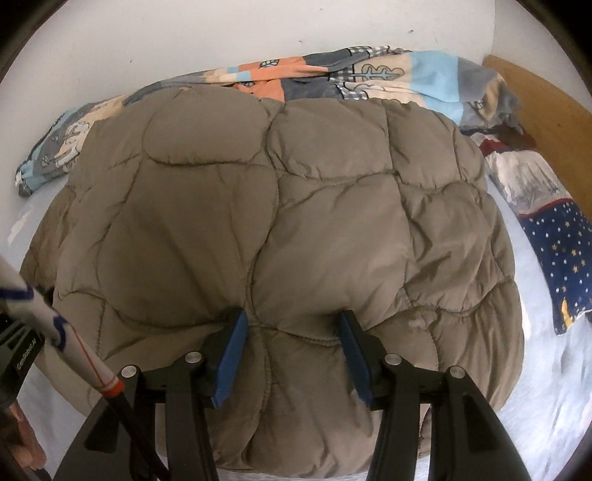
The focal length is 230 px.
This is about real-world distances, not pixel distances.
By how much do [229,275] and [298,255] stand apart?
3.8 centimetres

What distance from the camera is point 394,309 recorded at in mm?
123

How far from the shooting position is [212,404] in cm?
6.1

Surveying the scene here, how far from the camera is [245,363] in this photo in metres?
0.104

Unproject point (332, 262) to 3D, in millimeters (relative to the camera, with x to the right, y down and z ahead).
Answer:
(22, 3, 122)

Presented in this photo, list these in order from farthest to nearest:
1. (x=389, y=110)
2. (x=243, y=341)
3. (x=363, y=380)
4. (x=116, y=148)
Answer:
(x=389, y=110), (x=116, y=148), (x=243, y=341), (x=363, y=380)

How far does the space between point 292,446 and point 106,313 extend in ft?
0.411

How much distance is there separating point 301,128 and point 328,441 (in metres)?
0.200

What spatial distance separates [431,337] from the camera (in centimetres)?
11.3

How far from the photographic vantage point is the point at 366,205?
0.137 metres

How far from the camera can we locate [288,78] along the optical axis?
1.345 ft

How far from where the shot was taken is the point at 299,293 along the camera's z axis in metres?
0.119

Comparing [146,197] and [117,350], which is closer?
[117,350]

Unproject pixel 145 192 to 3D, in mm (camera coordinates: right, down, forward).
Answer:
(-91, -40, 118)

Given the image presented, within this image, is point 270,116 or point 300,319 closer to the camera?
point 300,319

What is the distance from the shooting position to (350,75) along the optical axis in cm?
42.0

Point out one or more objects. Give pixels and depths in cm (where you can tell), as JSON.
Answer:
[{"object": "rolled patterned quilt", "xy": [370, 74], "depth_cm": 39.8}, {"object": "star-print pillow", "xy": [566, 244]}, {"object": "wooden headboard", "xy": [548, 111]}, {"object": "jacket", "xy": [278, 207], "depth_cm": 13.5}]

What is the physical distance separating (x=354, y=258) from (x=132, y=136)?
0.616 ft
